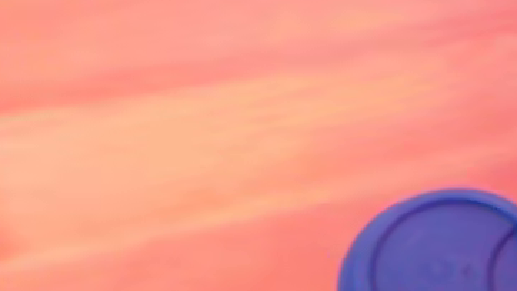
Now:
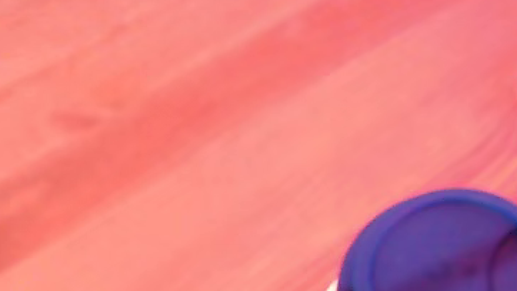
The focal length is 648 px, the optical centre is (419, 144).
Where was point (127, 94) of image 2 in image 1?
out of view
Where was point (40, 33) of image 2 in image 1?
out of view
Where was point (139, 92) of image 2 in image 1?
out of view
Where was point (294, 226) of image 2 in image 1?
out of view
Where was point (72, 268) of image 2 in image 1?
out of view
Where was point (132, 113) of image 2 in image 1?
out of view
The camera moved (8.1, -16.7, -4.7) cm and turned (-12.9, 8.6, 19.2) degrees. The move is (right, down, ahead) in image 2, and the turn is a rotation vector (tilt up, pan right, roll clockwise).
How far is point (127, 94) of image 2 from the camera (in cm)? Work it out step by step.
Match in image 1: out of view, so can't triangulate
Depth: about 29.0 cm
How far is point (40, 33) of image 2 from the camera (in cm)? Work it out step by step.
Match in image 1: out of view, so can't triangulate
Depth: about 30.7 cm
